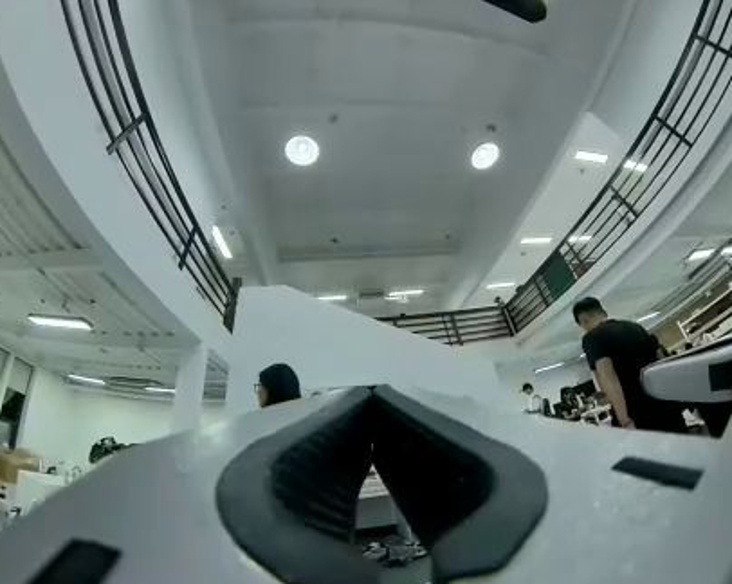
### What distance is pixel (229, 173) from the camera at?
12.9 ft

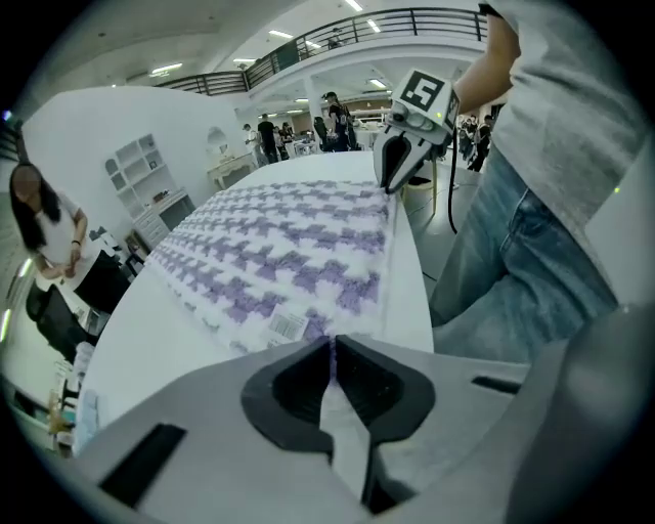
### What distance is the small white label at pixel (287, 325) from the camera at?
0.4 ft

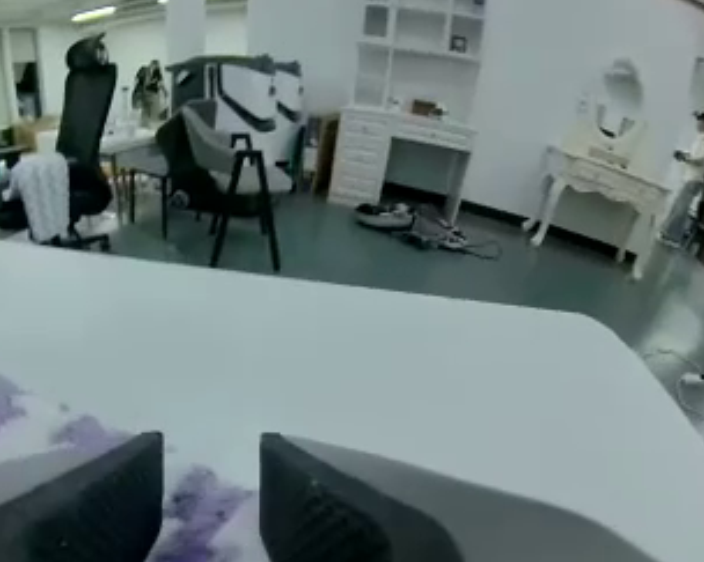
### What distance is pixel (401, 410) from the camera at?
0.8 ft

